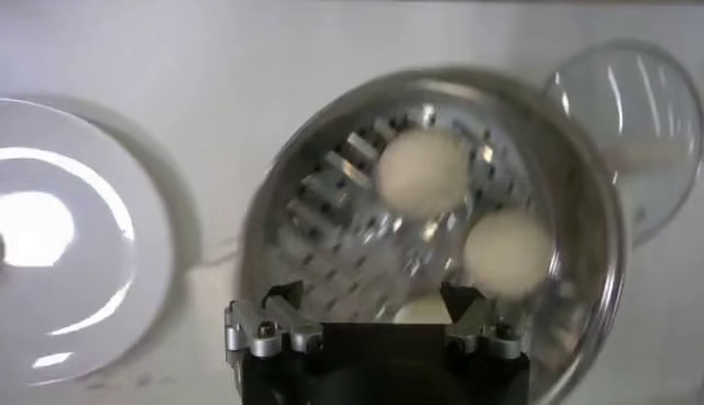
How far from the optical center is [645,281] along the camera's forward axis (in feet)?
1.80

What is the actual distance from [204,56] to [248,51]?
0.164 feet

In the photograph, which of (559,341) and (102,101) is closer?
(559,341)

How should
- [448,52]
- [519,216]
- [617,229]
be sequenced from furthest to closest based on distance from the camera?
[448,52] → [519,216] → [617,229]

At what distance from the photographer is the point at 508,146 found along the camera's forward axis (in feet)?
1.08

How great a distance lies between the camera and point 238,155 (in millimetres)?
432

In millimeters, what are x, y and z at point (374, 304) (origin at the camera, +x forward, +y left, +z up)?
(330, -17, -92)

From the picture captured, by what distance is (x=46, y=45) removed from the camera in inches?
15.18

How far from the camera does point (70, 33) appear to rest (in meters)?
0.39

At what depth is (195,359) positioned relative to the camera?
46.1 cm

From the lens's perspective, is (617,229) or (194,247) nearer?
(617,229)

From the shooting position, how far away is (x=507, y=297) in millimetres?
331

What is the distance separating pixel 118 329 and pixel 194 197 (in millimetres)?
180

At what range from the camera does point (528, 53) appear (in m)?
0.47

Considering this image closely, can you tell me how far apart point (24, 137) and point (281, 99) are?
27.8cm

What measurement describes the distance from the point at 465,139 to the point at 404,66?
0.17 m

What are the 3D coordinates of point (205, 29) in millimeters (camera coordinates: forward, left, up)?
(408, 172, 199)

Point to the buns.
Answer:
(421, 312)
